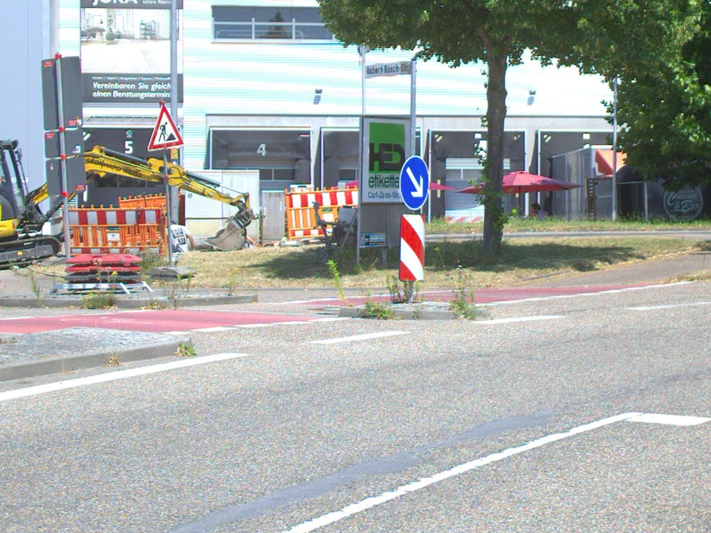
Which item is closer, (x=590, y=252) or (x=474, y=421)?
(x=474, y=421)

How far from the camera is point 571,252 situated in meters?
35.3

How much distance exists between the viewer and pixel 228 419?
13325mm

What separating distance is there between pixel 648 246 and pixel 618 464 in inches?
987

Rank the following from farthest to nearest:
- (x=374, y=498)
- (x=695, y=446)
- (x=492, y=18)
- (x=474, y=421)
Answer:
(x=492, y=18) > (x=474, y=421) > (x=695, y=446) > (x=374, y=498)

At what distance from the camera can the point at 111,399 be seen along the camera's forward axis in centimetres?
1422

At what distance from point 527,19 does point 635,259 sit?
4.98 m

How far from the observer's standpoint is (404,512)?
9709mm

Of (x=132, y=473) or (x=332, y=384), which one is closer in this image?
(x=132, y=473)

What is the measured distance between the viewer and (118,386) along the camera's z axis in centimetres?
1500

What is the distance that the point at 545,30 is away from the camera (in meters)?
31.5

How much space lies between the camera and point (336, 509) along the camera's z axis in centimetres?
978

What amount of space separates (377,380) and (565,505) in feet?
18.1

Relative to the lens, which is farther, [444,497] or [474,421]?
[474,421]

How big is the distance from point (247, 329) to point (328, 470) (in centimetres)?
912

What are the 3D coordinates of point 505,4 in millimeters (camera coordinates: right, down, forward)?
(2307, -4008, 30945)

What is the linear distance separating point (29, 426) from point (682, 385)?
5.52 meters

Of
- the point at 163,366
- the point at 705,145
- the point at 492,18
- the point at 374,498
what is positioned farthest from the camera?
the point at 705,145

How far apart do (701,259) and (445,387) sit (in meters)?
19.4

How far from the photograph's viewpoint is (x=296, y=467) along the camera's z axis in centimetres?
1117

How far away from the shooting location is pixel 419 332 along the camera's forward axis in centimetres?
1972

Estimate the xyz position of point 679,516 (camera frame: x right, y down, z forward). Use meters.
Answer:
(1.56, 1.20, 9.72)

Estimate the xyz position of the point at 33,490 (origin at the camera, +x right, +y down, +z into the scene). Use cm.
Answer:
(-162, 112, 1020)
